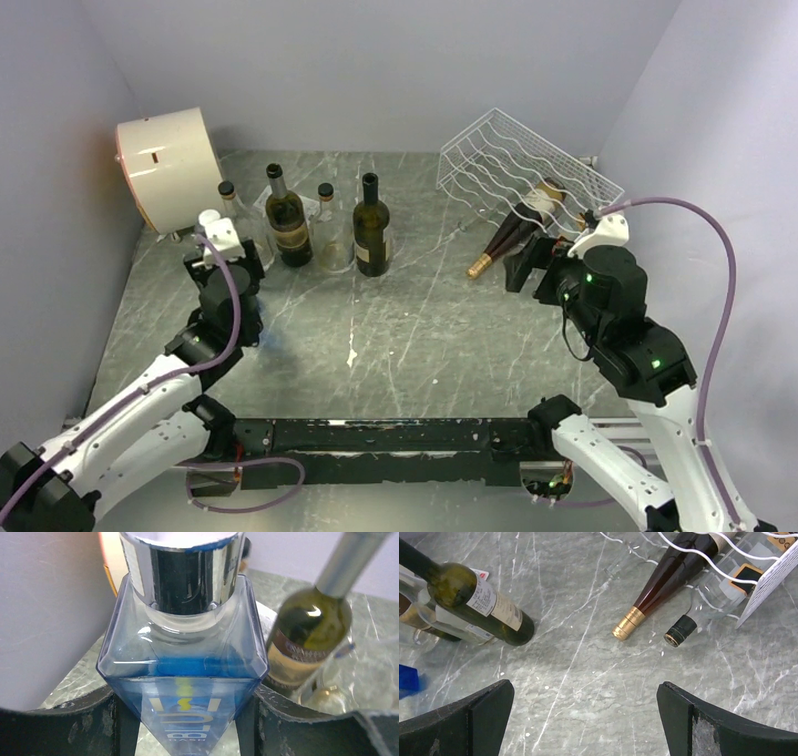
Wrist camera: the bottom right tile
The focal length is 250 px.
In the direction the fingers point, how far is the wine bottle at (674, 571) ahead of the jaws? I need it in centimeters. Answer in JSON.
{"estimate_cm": 30.2}
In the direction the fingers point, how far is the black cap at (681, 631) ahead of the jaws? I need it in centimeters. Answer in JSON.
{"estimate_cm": 19.6}
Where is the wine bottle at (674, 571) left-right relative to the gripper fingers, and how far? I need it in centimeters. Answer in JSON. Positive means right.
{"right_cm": 14.0}
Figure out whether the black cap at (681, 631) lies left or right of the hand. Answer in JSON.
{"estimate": "right"}
